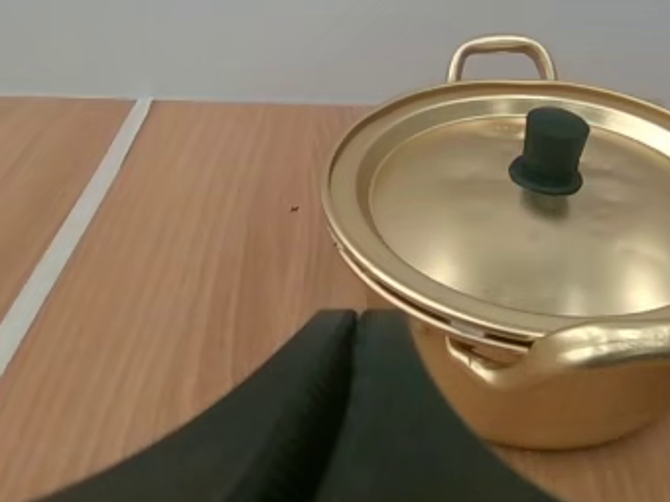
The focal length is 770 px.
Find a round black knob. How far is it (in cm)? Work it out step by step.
Pixel: (544, 170)
Opposite edges: (540, 191), (567, 111)
Size in pixels = √((567 − 540)² + (191 − 111)²) = 84 px
True size ≈ 3.1 cm
Distance from the camera = focal length × true size ÷ size in pixels = 770 × 3.1 ÷ 84 = 28.4 cm
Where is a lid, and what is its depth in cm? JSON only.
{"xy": [523, 209], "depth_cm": 26.8}
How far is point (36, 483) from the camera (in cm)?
24.8
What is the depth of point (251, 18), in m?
0.46
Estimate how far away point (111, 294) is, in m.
0.33
